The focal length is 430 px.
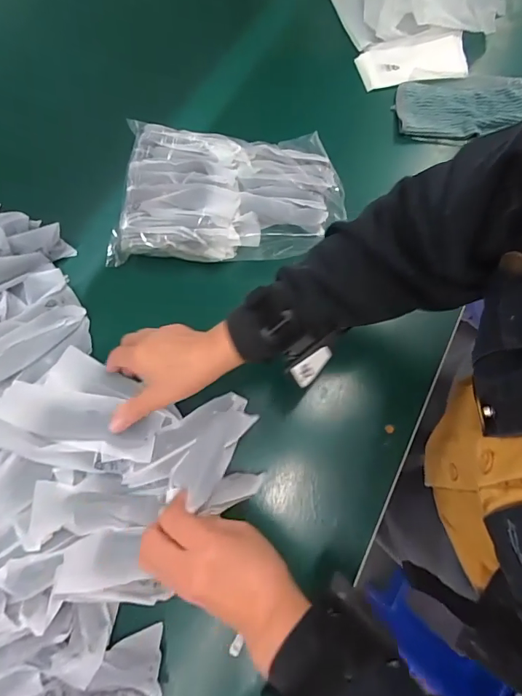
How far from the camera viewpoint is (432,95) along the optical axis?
64.4cm

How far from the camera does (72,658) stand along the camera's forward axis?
1.533ft

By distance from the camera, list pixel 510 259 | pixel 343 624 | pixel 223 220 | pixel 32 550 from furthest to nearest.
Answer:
pixel 223 220 → pixel 32 550 → pixel 343 624 → pixel 510 259

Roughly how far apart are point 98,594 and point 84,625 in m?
0.036

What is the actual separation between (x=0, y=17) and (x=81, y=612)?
3.421 feet

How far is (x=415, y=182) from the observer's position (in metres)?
0.334

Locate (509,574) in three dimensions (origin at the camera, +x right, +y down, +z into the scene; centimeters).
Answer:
(13.4, 11.9, 24.0)

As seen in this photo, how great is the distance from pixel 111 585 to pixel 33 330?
0.280 m

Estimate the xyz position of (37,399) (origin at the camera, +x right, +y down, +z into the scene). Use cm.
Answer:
(-22.8, 4.7, 47.2)

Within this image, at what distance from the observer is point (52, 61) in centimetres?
91.9

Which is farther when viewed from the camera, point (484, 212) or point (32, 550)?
point (32, 550)

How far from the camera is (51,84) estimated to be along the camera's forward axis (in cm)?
98.0

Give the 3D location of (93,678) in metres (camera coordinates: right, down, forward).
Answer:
(-0.153, 0.301, 0.460)

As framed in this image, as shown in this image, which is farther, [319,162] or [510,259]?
[319,162]

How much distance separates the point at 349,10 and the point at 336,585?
0.888m

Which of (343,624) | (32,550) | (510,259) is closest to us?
(510,259)

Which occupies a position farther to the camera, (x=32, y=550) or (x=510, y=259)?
(x=32, y=550)

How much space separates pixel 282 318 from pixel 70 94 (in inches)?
38.64

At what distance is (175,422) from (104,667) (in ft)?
0.747

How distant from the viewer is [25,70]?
3.084ft

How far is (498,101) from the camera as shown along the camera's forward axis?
629 mm

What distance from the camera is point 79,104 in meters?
1.040

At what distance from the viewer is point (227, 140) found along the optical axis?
1.859ft
